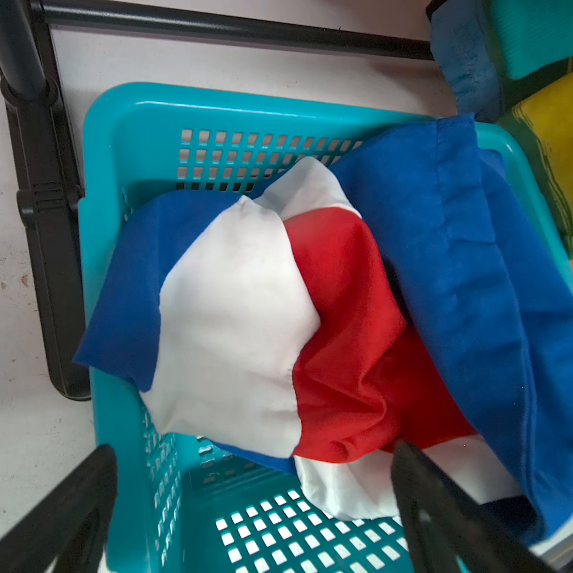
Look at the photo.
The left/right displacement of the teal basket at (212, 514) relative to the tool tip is 2.8 centimeters to the left.
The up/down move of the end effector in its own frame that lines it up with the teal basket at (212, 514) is 13.6 centimeters down.
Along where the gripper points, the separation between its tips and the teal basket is 6.2 centimeters.
